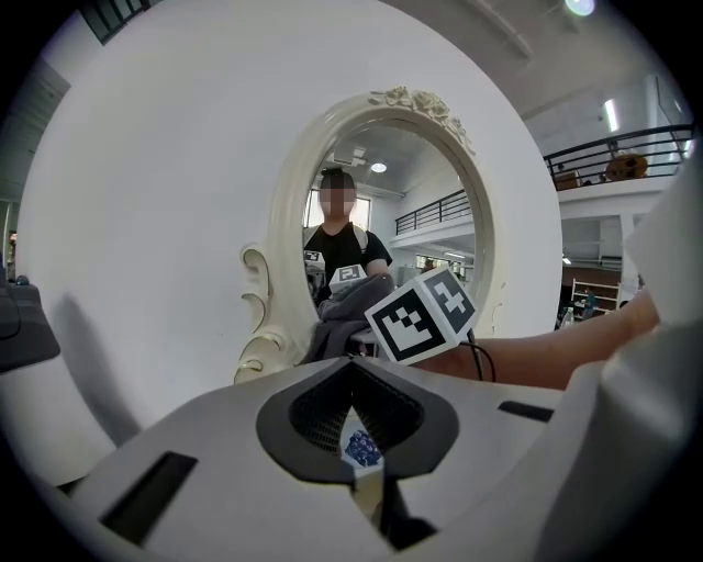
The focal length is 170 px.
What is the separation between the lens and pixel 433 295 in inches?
5.11

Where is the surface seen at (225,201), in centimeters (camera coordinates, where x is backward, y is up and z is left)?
(-19.3, 11.4, 18.0)

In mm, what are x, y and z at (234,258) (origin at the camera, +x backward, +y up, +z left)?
(-203, 30, 163)

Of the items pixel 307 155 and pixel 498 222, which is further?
pixel 498 222

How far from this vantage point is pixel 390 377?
0.079 m

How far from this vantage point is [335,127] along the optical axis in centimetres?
21.8

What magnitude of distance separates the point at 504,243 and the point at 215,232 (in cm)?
64.2

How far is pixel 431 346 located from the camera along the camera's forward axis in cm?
12.6

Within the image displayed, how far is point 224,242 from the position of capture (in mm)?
198

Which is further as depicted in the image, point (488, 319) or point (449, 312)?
point (488, 319)

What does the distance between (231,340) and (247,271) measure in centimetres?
11.2

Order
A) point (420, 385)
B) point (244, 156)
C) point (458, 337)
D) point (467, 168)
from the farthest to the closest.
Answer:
1. point (467, 168)
2. point (244, 156)
3. point (458, 337)
4. point (420, 385)

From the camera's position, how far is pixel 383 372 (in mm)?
84

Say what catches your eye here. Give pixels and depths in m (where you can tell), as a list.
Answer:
- cloth [333,328]: 0.232 m
- mirror [380,210]

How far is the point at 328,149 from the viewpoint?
0.233m

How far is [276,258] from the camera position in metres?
0.215

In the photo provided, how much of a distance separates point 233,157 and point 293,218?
146mm

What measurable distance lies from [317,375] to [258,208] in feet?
0.741
